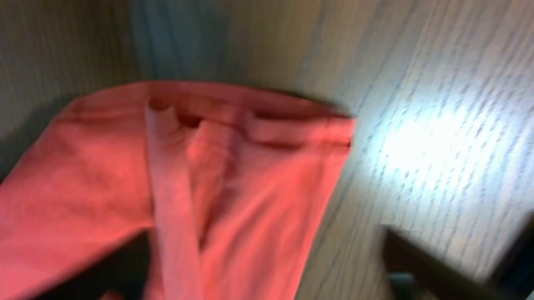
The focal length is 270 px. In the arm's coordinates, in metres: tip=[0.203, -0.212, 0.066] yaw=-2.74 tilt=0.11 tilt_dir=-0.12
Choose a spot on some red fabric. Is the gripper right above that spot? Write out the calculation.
Red fabric: at (206, 166)
Going straight down, the gripper lands at: (277, 160)
Error right in the picture ≈ -0.045 m
Error up in the picture ≈ -0.007 m
Picture right, in the arm's axes = (cos(yaw), sin(yaw)) = (cos(-2.74), sin(-2.74)) = (-0.920, -0.391)
Picture up, in the arm's axes = (-sin(yaw), cos(yaw)) = (0.391, -0.920)
Move = error right * picture right + error up * picture up = -0.045 * (-0.920, -0.391) + (-0.007) * (0.391, -0.920) = (0.039, 0.024) m
Goal = tip + move = (0.203, -0.212) + (0.039, 0.024) = (0.242, -0.188) m
Length of the move = sqrt(0.039^2 + 0.024^2) = 0.046 m
Lined up (within 0.02 m)? 0.046 >= 0.02, so no
